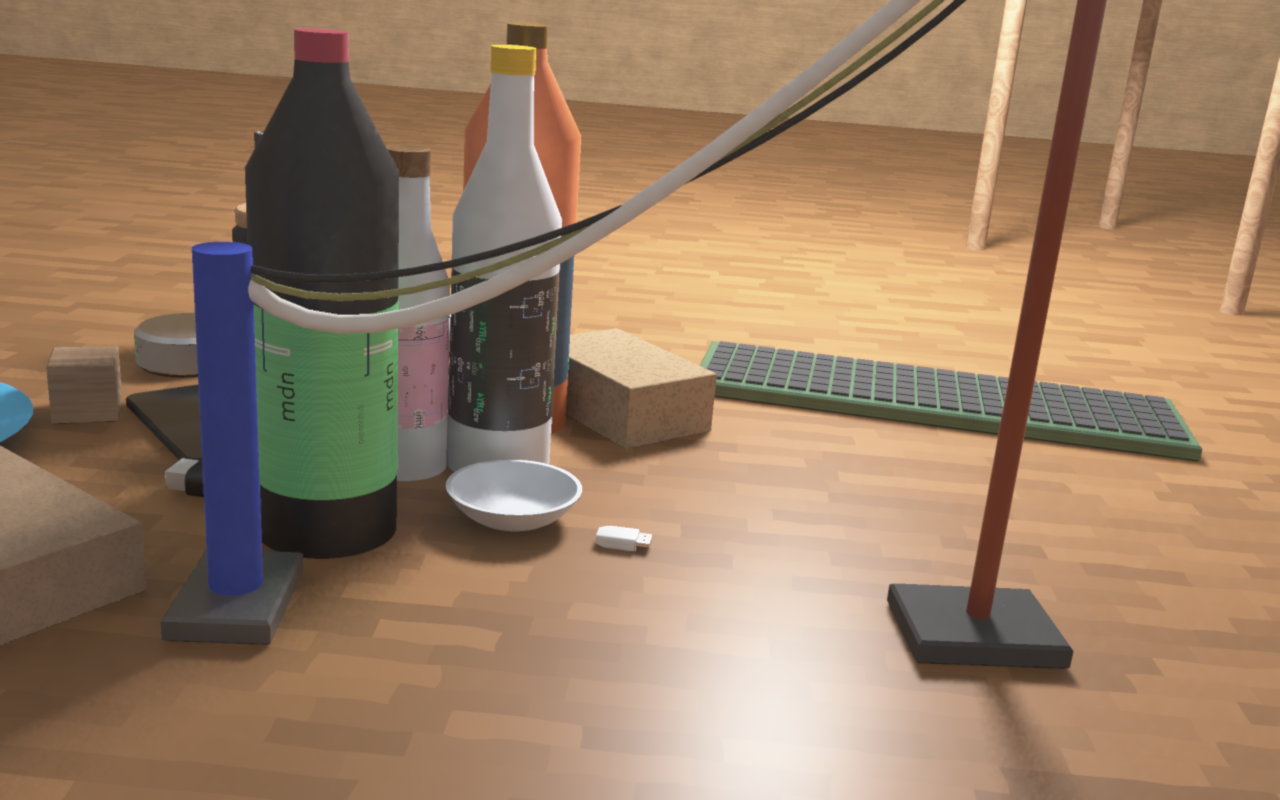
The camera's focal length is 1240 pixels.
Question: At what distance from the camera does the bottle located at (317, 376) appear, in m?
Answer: Approximately 0.724 m

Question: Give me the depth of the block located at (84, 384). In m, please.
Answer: Approximately 0.931 m

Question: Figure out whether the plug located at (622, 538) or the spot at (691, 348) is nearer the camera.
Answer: The plug located at (622, 538)

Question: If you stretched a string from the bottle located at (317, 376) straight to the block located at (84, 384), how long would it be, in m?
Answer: Approximately 0.309 m

